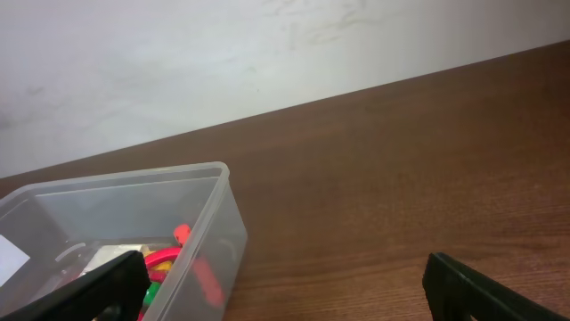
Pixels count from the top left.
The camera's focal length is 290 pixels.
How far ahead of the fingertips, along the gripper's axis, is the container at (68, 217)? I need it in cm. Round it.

25 centimetres.

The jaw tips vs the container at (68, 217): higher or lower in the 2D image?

Lower.

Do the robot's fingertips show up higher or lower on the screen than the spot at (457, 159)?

Lower.

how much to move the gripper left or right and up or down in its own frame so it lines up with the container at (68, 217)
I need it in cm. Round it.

29 centimetres left, then 16 centimetres down.

